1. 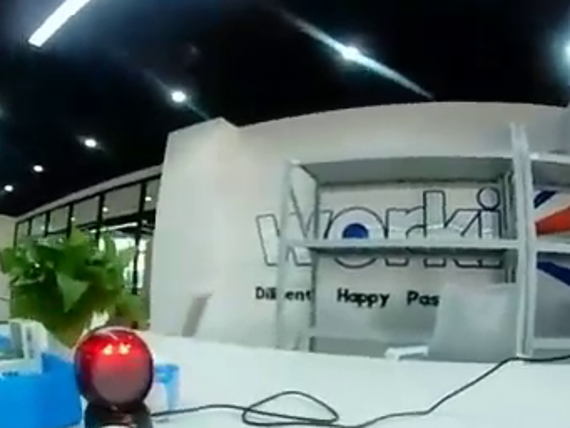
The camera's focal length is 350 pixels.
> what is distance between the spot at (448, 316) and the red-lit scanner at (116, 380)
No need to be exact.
Around 162 centimetres
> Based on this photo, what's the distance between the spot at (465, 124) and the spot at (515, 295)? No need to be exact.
Around 154 centimetres
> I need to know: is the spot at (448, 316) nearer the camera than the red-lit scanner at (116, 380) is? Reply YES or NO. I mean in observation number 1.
NO
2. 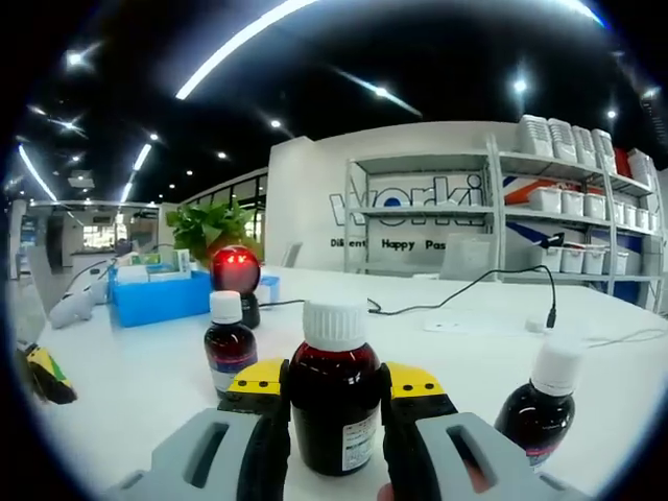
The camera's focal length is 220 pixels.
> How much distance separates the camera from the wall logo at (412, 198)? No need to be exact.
Around 245 centimetres
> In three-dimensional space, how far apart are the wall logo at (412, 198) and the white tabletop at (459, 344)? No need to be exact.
Around 241 centimetres
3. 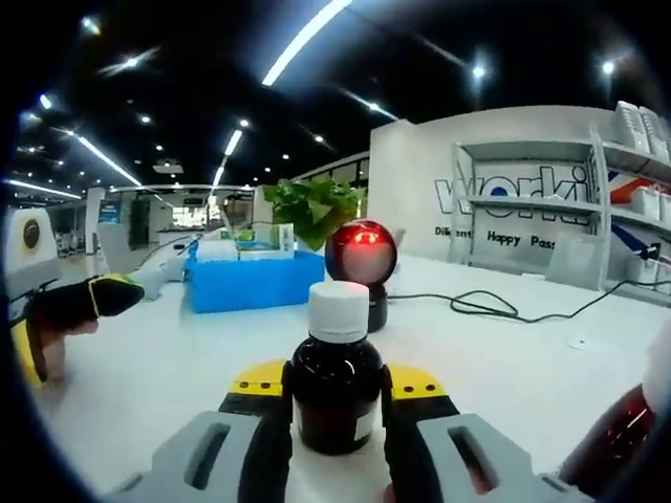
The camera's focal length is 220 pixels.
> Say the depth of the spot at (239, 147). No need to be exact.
Around 410 centimetres
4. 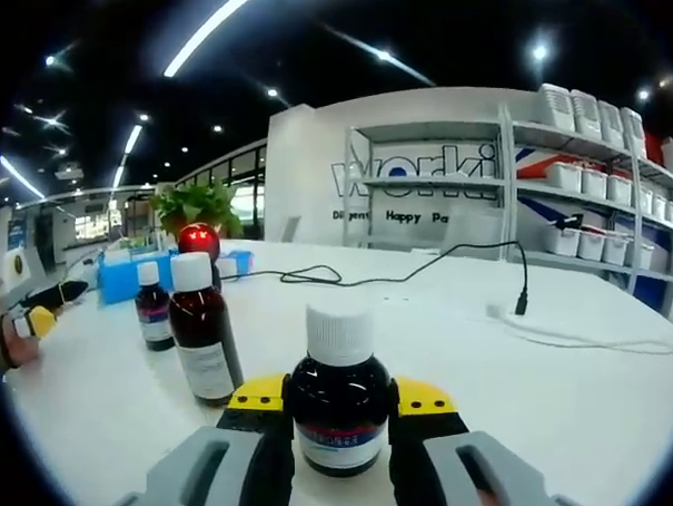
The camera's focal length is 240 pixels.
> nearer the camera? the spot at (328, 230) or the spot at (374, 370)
The spot at (374, 370)
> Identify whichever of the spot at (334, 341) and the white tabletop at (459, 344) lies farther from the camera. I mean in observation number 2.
The white tabletop at (459, 344)
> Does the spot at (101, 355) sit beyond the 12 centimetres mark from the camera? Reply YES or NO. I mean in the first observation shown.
YES
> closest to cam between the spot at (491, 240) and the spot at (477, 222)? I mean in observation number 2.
The spot at (491, 240)
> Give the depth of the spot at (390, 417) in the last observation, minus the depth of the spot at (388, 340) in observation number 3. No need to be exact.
-17 centimetres
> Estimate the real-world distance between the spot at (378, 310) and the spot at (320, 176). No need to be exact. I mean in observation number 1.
Around 107 centimetres
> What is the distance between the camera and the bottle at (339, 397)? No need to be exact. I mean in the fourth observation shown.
Around 8 centimetres
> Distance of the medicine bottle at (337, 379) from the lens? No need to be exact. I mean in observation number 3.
Around 9 centimetres
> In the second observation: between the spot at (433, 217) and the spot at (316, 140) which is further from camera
The spot at (316, 140)
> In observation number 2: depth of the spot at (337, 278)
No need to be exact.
Around 92 centimetres
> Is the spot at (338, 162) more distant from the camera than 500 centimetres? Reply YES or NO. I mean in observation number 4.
NO
